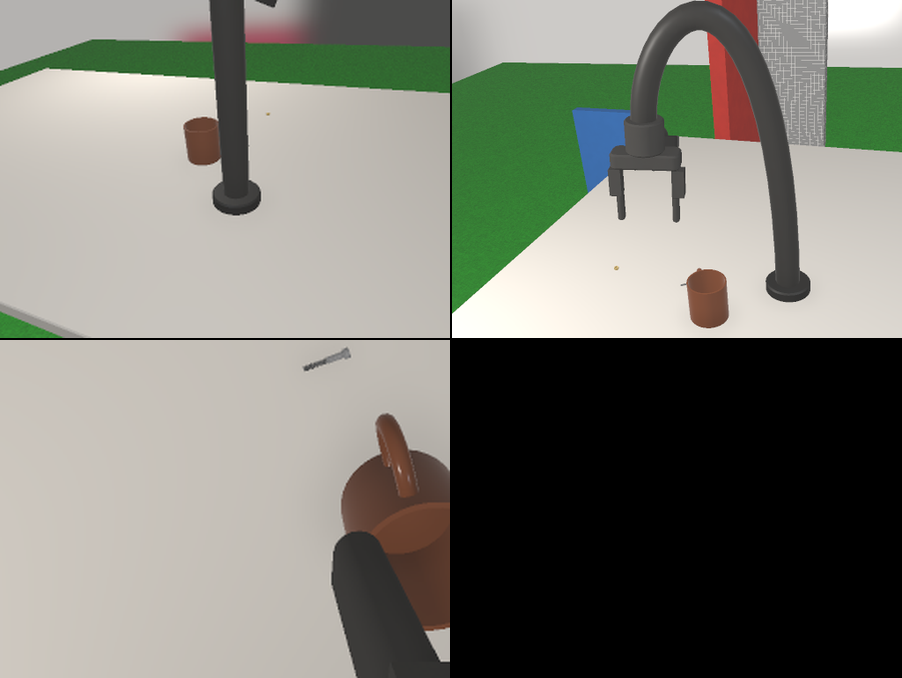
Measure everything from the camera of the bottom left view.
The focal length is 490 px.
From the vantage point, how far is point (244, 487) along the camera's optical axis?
1.075 ft

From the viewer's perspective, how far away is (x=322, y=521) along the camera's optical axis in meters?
0.331

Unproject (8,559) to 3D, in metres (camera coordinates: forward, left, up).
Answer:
(0.377, 0.159, -0.037)

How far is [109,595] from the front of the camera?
14.95 inches

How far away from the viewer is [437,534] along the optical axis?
1.048 ft

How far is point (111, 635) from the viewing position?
396 mm

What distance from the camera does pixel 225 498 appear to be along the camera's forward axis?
0.333m

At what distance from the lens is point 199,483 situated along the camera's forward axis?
1.085 ft

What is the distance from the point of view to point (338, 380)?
0.290 meters

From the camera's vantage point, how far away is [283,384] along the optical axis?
295 mm
